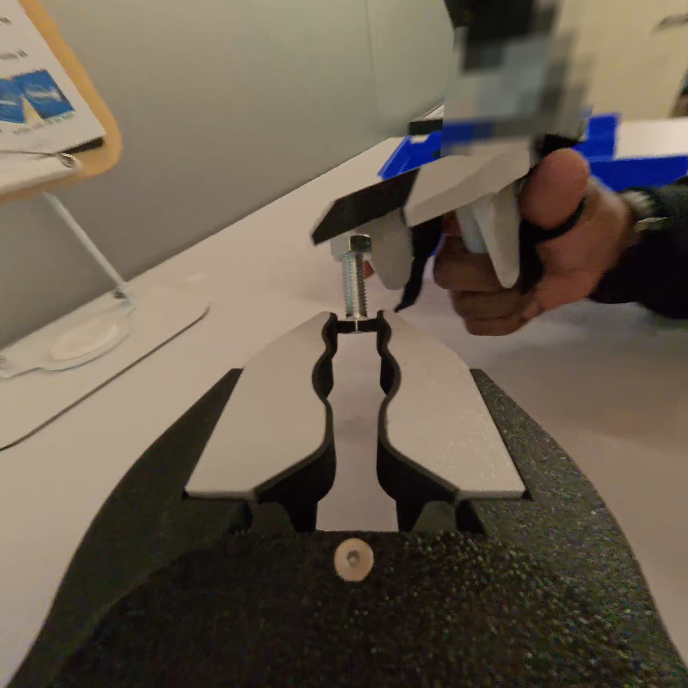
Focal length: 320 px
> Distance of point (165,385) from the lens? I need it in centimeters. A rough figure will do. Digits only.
29
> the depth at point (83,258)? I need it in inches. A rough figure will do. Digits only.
17
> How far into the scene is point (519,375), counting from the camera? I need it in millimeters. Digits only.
240
